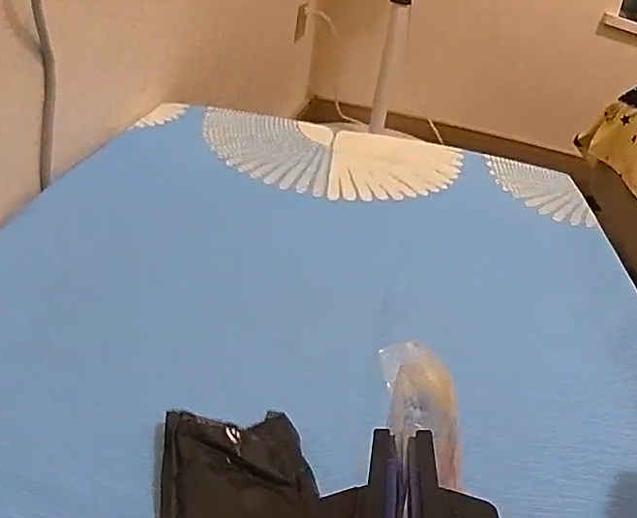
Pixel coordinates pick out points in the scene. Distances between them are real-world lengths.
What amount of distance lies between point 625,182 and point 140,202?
2.978 ft

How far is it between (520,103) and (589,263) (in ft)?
4.066

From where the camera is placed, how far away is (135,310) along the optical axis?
32.9cm

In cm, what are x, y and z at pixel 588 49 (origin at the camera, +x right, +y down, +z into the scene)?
(71.3, -58.5, 144.1)

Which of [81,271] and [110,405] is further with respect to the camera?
[81,271]

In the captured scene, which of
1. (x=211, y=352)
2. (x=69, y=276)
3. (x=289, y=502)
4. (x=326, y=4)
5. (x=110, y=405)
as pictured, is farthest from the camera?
(x=326, y=4)

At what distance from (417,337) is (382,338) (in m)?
0.022

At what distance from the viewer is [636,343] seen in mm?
348

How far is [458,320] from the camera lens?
0.360m

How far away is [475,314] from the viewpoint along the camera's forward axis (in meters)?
0.369

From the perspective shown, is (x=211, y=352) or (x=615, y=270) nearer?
(x=211, y=352)

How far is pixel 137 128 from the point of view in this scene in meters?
0.555

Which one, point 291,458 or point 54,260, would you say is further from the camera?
point 54,260

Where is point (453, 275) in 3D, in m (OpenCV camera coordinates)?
(0.093, 0.011, 0.407)

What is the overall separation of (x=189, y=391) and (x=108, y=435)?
0.047m

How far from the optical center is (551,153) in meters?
1.596

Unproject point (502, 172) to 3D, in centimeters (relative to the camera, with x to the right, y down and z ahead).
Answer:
(18.7, -9.0, 58.8)

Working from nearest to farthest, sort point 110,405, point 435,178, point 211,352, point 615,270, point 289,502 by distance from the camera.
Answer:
point 289,502
point 110,405
point 211,352
point 615,270
point 435,178

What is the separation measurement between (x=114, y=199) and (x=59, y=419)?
0.711 ft

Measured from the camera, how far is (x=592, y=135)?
3.857 ft

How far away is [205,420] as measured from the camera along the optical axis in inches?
9.97

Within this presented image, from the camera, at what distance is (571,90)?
4.937 feet

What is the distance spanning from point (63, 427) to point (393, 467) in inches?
7.77
